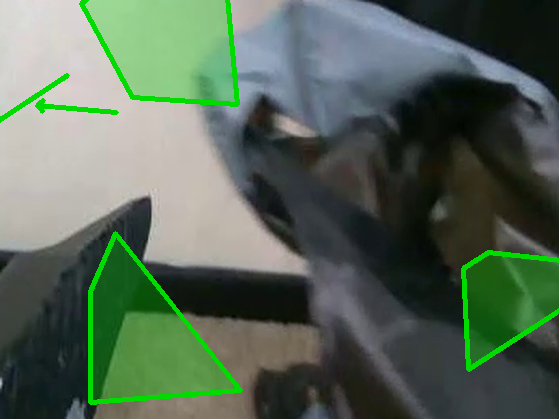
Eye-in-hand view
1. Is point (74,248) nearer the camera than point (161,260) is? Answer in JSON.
{"answer": true}
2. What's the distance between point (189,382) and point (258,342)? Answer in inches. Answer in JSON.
{"answer_in": 3.3}
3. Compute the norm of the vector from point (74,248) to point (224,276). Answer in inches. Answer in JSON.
{"answer_in": 18.0}
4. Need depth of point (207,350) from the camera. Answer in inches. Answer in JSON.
{"answer_in": 21.5}
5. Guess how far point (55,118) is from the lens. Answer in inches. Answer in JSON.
{"answer_in": 17.8}
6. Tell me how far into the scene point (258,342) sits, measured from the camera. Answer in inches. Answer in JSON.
{"answer_in": 22.4}
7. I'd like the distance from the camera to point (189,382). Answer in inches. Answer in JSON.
{"answer_in": 20.5}
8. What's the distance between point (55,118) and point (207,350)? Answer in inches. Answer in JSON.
{"answer_in": 8.8}
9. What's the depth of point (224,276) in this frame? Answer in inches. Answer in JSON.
{"answer_in": 21.7}
